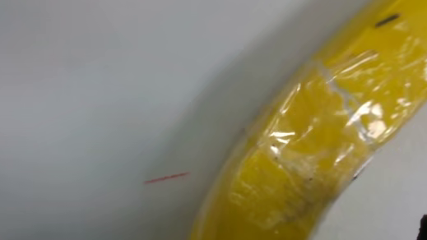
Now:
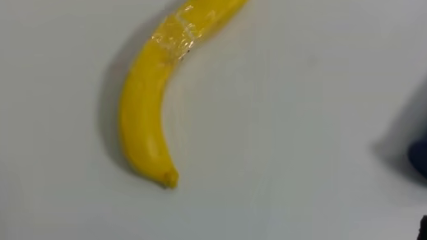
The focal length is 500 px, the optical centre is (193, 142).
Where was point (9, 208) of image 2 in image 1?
out of view
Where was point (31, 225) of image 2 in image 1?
out of view
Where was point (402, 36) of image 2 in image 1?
out of view
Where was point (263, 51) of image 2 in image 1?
out of view
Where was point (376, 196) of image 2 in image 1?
out of view
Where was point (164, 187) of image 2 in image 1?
out of view
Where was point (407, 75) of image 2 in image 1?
out of view
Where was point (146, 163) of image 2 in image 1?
out of view
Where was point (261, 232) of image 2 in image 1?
out of view
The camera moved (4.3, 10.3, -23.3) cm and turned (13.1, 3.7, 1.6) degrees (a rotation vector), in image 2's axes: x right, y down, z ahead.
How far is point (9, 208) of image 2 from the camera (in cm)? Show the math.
Same point in image 1: out of view, so can't triangulate
Estimated depth: about 35.2 cm
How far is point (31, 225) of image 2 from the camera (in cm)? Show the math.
Same point in image 1: out of view, so can't triangulate
Estimated depth: about 35.1 cm
